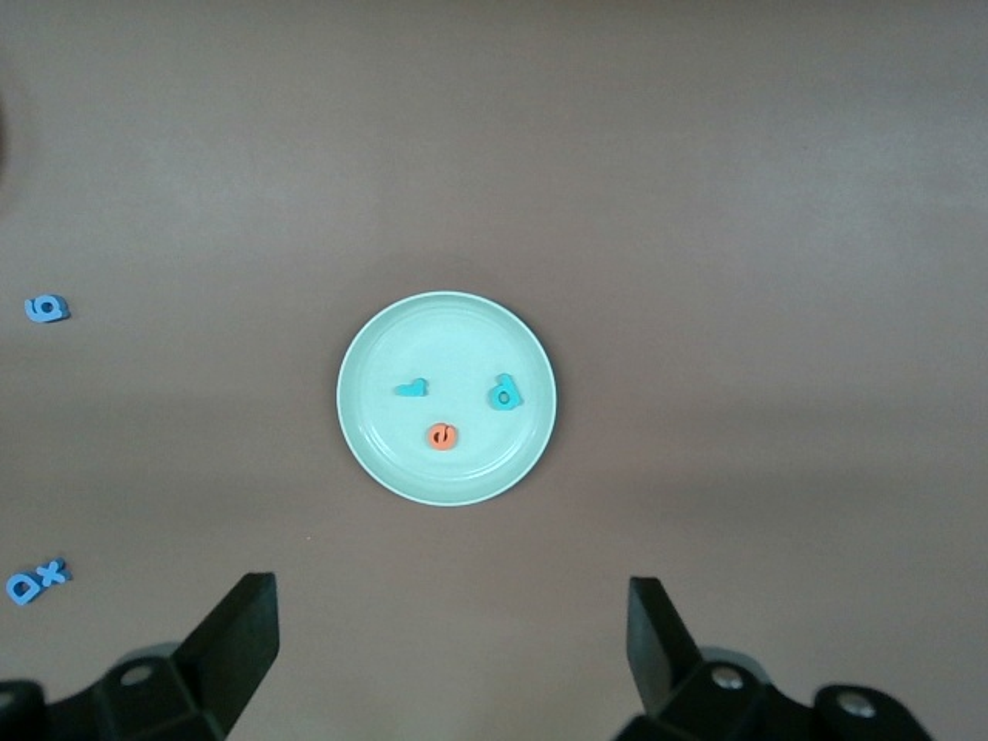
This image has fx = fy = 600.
Q1. What tool-frame translation puts the tip on the blue plate at (448, 385)?
A1. 1.2 inches left, 0.1 inches up and 15.7 inches forward

